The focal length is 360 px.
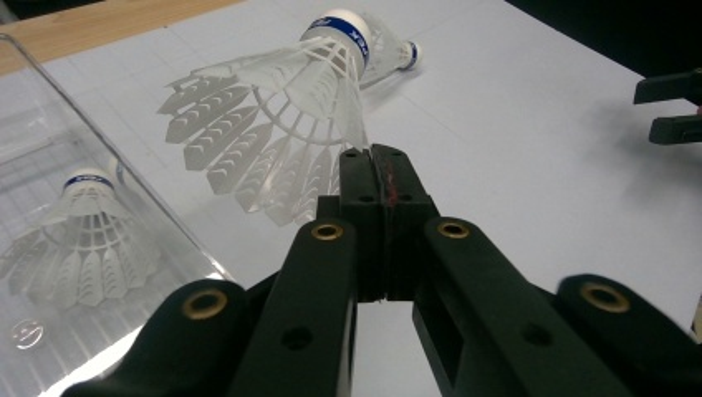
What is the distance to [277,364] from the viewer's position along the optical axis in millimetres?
48

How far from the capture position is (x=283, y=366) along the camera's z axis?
4.8 centimetres

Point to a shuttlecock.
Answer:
(274,108)

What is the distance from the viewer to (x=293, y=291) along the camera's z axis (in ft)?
0.201
